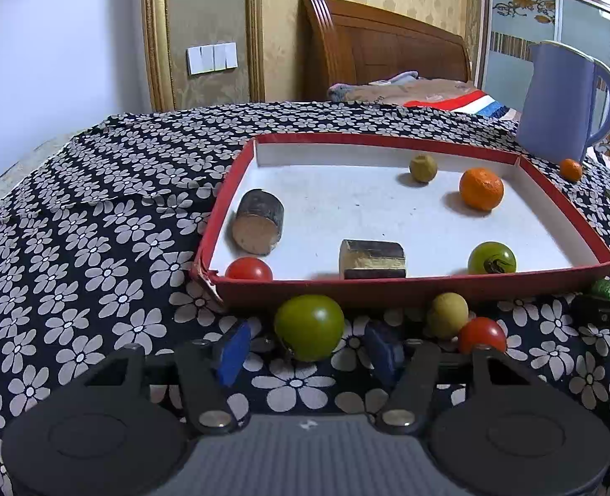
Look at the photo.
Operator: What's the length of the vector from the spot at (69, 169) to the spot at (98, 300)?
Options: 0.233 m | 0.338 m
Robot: 0.338 m
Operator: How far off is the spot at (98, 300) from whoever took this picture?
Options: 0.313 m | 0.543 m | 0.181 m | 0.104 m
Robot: 0.181 m
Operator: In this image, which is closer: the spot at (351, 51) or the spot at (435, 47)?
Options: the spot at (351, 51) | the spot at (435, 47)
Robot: the spot at (351, 51)
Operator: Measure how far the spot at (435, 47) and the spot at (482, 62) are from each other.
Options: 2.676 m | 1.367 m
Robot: 1.367 m
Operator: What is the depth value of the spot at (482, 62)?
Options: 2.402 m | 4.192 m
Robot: 2.402 m
